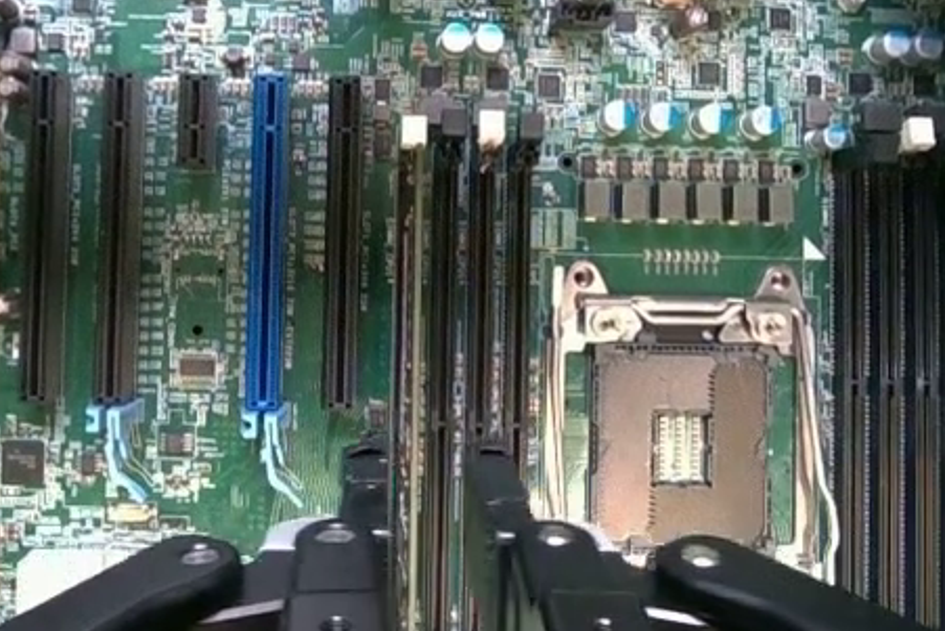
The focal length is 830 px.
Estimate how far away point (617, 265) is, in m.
0.231
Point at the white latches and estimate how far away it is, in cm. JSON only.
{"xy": [415, 131], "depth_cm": 21.2}
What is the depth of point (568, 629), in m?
0.085
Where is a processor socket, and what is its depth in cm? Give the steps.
Location: (677, 449)
Edge pixels: (546, 411), (816, 419)
Apparent size = sqrt((816 - 546)**2 + (419 - 411)**2) = 270 px
Actual size ~ 7.6 cm
Distance from the camera = focal length * actual size / apparent size = 830 * 7.6 / 270 = 23.4 cm
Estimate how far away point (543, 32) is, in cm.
23.4
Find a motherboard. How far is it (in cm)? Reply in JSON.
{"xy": [198, 1], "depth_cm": 23.3}
